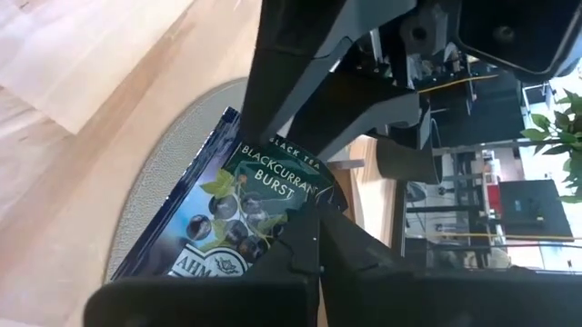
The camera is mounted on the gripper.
| estimated depth of point [132, 54] (inches) | 7 |
| greater camera distance (the dark navy tea packet located at [245, 204], point [33, 51]) | point [33, 51] |
| range to point [213, 55] (inches) | 9 |
| lens-to-point [148, 193] distance (inches) | 7 |
